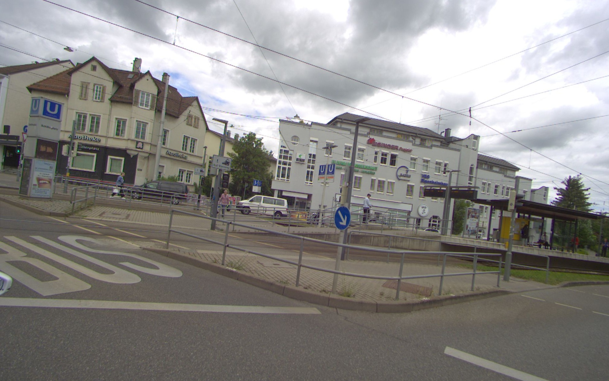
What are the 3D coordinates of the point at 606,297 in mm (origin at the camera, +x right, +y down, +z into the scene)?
(9512, 2999, 9914)

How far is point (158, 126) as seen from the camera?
112ft

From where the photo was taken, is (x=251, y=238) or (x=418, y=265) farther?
(x=251, y=238)

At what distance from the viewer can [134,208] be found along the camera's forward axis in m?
16.2

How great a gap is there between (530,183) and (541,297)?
49.9 meters

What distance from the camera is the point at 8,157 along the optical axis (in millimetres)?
34506

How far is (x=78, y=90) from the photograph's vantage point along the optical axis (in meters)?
32.0

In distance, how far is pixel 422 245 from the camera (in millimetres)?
16861

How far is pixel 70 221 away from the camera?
31.4 feet

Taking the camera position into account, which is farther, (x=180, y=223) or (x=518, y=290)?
(x=180, y=223)

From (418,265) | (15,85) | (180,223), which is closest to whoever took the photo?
(418,265)

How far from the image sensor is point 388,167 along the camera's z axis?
37.7m

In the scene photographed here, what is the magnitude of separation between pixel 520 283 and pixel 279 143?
2809 cm

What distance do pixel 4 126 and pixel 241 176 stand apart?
86.5ft

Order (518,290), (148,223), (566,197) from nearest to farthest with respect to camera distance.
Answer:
(518,290), (148,223), (566,197)

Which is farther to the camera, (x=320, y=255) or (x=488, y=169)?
(x=488, y=169)

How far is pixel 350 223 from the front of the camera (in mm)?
5317

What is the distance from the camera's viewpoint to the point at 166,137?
117 ft

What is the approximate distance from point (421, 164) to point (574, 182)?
218ft

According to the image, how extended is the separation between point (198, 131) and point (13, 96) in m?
19.7

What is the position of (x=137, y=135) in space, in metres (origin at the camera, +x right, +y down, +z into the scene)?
(-17.48, -6.35, 32.42)

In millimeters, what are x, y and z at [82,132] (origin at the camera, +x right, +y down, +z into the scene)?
(-22963, -6611, 32182)

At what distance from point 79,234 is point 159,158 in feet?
91.8
